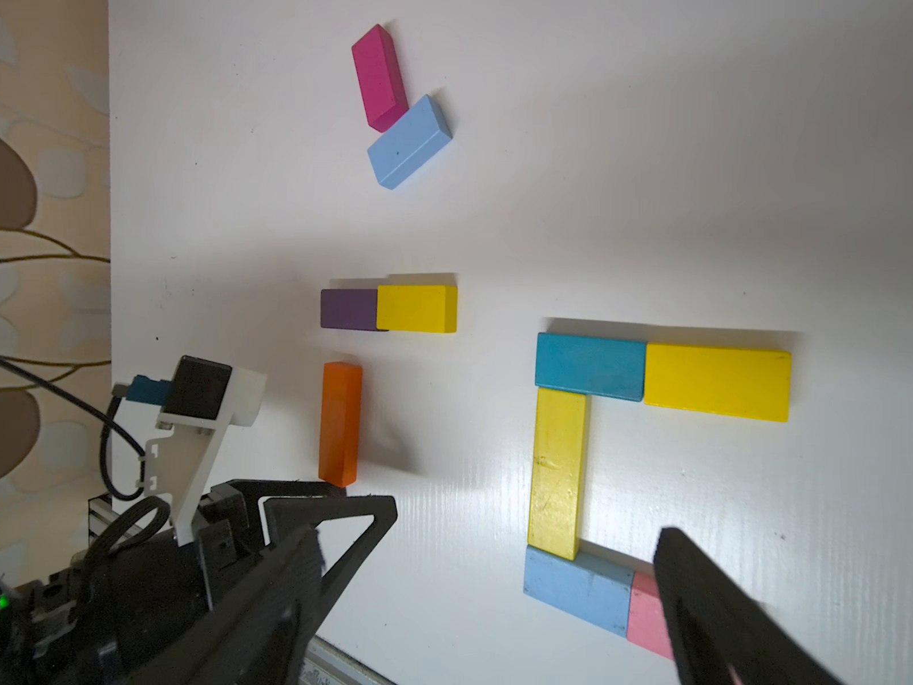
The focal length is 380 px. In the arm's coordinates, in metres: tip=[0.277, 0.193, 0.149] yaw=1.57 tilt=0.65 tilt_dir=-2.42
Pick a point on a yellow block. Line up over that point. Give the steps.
Yellow block: at (700, 379)
Where the gripper would land: (594, 434)
Offset right in the image ≈ 0.052 m
Offset up in the image ≈ 0.033 m
Image right, in the arm's axes = (cos(yaw), sin(yaw)) = (cos(1.57), sin(1.57)) = (0.001, 1.000)
Image up, in the arm's axes = (-sin(yaw), cos(yaw)) = (-1.000, 0.001)
Move = offset right · image right + offset up · image up = 0.052 · (0.001, 1.000) + 0.033 · (-1.000, 0.001) = (-0.033, 0.052) m
New position = tip + move = (0.277, 0.193) + (-0.033, 0.052) = (0.244, 0.245) m
Length of the move = √((-0.033)² + 0.052²) = 0.062 m
Already lined up (within 0.02 m)? 0.062 ≥ 0.02, so no
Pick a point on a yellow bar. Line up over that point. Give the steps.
Yellow bar: at (415, 307)
Where the gripper would land: (594, 434)
Offset right in the image ≈ -0.118 m
Offset up in the image ≈ 0.072 m
Image right, in the arm's axes = (cos(yaw), sin(yaw)) = (cos(1.57), sin(1.57)) = (0.001, 1.000)
Image up, in the arm's axes = (-sin(yaw), cos(yaw)) = (-1.000, 0.001)
Move = offset right · image right + offset up · image up = -0.118 · (0.001, 1.000) + 0.072 · (-1.000, 0.001) = (-0.072, -0.118) m
New position = tip + move = (0.277, 0.193) + (-0.072, -0.118) = (0.205, 0.075) m
Length of the move = √((-0.072)² + (-0.118)²) = 0.138 m
Already lined up (within 0.02 m)? 0.138 ≥ 0.02, so no
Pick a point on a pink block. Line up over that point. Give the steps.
Pink block: at (372, 51)
Where the gripper would land: (594, 434)
Offset right in the image ≈ -0.154 m
Offset up in the image ≈ 0.246 m
Image right, in the arm's axes = (cos(yaw), sin(yaw)) = (cos(1.57), sin(1.57)) = (0.001, 1.000)
Image up, in the arm's axes = (-sin(yaw), cos(yaw)) = (-1.000, 0.001)
Move = offset right · image right + offset up · image up = -0.154 · (0.001, 1.000) + 0.246 · (-1.000, 0.001) = (-0.246, -0.154) m
New position = tip + move = (0.277, 0.193) + (-0.246, -0.154) = (0.031, 0.039) m
Length of the move = √((-0.246)² + (-0.154)²) = 0.290 m
Already lined up (within 0.02 m)? 0.290 ≥ 0.02, so no
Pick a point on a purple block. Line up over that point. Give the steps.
Purple block: at (350, 307)
Where the gripper would land: (594, 434)
Offset right in the image ≈ -0.180 m
Offset up in the image ≈ 0.074 m
Image right, in the arm's axes = (cos(yaw), sin(yaw)) = (cos(1.57), sin(1.57)) = (0.001, 1.000)
Image up, in the arm's axes = (-sin(yaw), cos(yaw)) = (-1.000, 0.001)
Move = offset right · image right + offset up · image up = -0.180 · (0.001, 1.000) + 0.074 · (-1.000, 0.001) = (-0.074, -0.180) m
New position = tip + move = (0.277, 0.193) + (-0.074, -0.180) = (0.203, 0.013) m
Length of the move = √((-0.074)² + (-0.180)²) = 0.195 m
Already lined up (within 0.02 m)? 0.195 ≥ 0.02, so no
